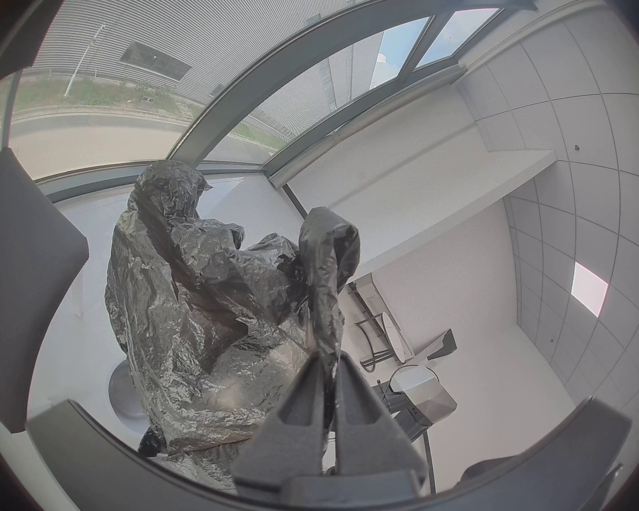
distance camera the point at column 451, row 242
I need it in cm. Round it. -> 243 centimetres
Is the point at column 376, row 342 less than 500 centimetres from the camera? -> yes
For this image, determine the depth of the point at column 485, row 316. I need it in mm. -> 2726 millimetres
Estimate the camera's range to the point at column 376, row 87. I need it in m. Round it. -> 1.68 metres
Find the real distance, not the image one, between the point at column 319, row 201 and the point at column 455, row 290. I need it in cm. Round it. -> 260 centimetres
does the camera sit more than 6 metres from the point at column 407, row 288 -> no
